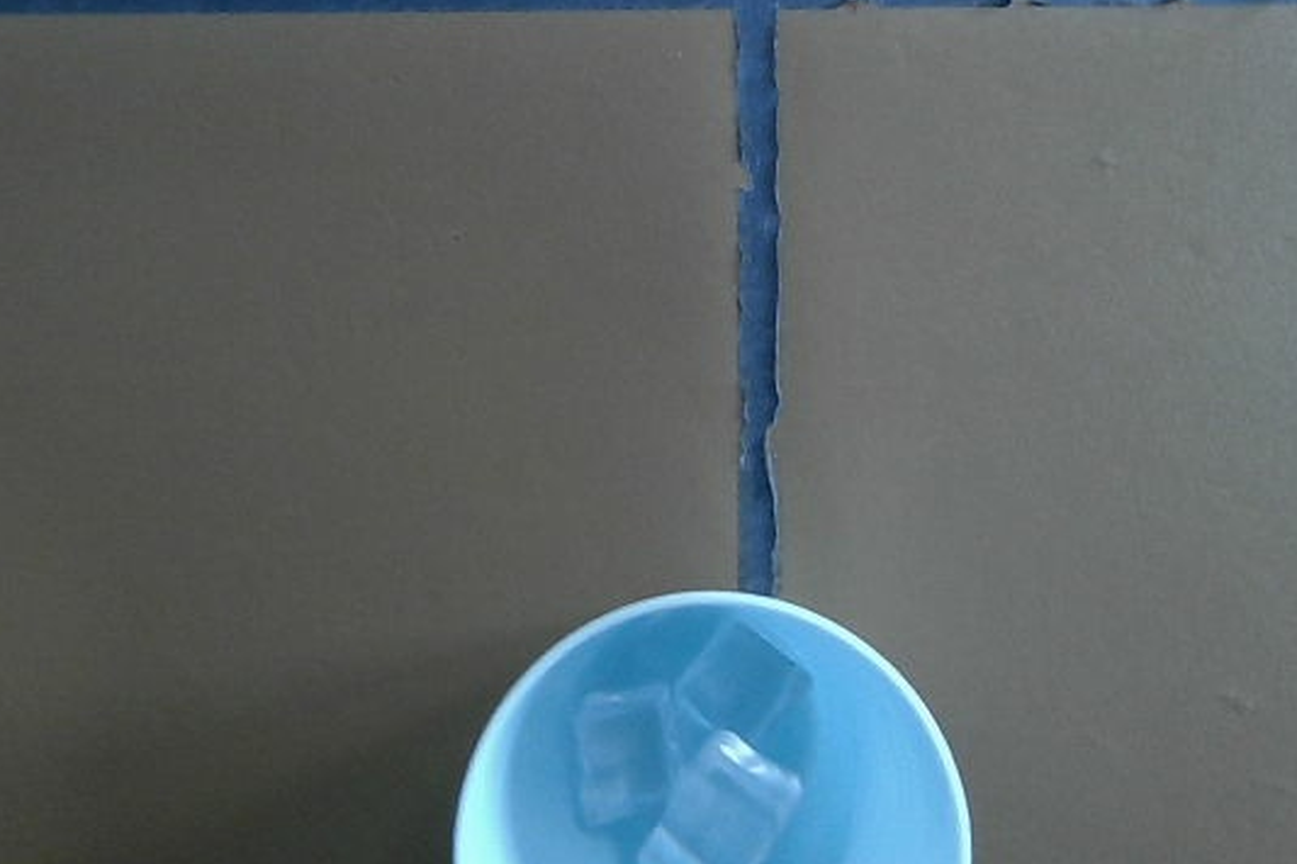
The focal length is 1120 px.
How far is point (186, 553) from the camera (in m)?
0.254
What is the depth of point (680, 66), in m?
0.259
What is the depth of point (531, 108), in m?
0.259
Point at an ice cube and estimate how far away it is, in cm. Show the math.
Position in the image: (626, 750)
Edge pixels: (625, 693), (630, 817)
Span in pixels = sqrt((630 - 625)**2 + (817 - 693)**2) = 124 px
True span ~ 2.6 cm
Distance from the camera = focal length * true span / span in pixels = 1120 * 2.6 / 124 = 23.5 cm
